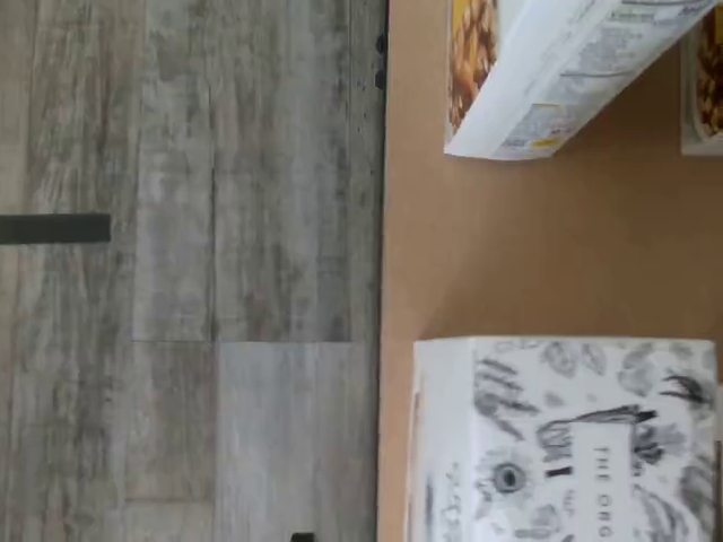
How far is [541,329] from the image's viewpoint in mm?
358

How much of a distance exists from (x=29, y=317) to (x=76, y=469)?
3.82 inches

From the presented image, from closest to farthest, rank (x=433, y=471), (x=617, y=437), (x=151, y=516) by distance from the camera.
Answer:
(x=617, y=437) → (x=433, y=471) → (x=151, y=516)

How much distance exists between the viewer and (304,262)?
1.422 ft

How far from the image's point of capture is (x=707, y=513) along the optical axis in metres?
0.169

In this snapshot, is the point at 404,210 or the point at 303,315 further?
the point at 303,315

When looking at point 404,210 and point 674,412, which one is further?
point 404,210

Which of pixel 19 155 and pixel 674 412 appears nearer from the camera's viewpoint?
pixel 674 412

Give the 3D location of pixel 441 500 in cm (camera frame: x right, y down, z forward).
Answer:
(2.2, 6.8, 21.3)

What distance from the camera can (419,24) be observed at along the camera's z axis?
37.4 centimetres

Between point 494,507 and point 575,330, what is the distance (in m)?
0.205

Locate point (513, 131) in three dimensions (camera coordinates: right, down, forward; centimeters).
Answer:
(6.5, -7.0, 31.4)

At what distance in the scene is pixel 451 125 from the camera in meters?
0.343

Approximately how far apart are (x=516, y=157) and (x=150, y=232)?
0.230 meters

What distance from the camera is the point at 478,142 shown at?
33.7 centimetres

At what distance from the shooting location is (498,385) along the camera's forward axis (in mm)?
176

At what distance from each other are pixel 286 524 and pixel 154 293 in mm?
164

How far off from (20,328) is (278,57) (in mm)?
235

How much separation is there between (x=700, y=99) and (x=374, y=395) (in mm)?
246

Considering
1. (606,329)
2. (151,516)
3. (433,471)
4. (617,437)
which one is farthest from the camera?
(151,516)

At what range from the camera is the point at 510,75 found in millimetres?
252

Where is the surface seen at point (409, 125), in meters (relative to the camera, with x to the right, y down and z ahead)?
(0.021, -0.085, 0.368)

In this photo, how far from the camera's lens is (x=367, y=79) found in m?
0.447
